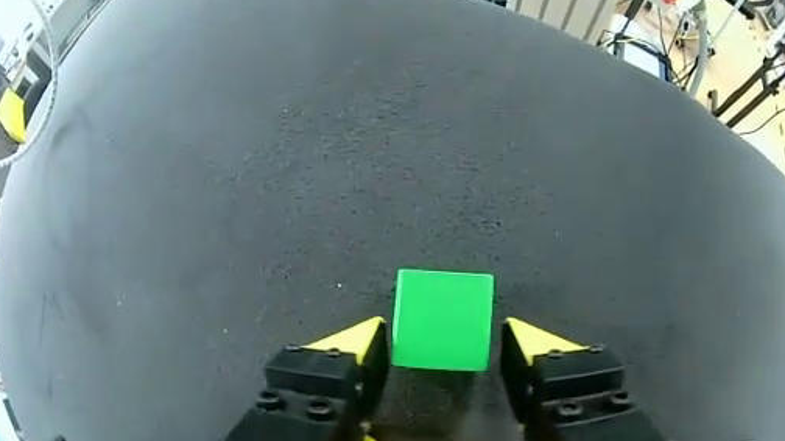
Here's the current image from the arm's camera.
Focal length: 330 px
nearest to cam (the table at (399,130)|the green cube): The green cube
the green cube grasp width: 30 mm
